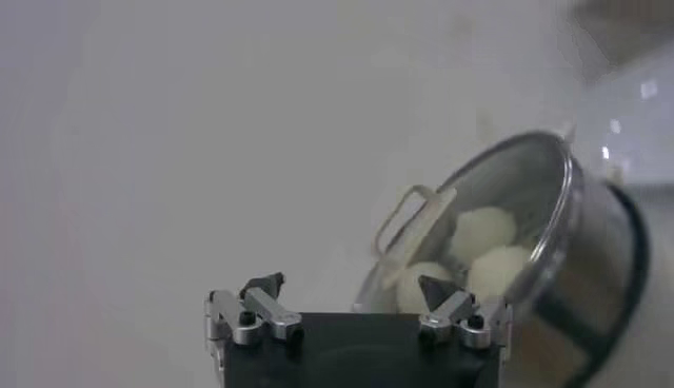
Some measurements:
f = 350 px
Does the spot at (261,168) lie farther from the camera than the spot at (541,211)? Return a boolean.
true
Does the spot at (550,308) lie farther from the camera than the spot at (353,157)? Return a boolean.
false
I'd like to know the distance between the spot at (550,63) and the spot at (550,308). Answer in m. Roughly is fine. Number only.
0.69
What depth does the camera see the spot at (432,132) at, in m? Roughly is fine. Number only.
0.71
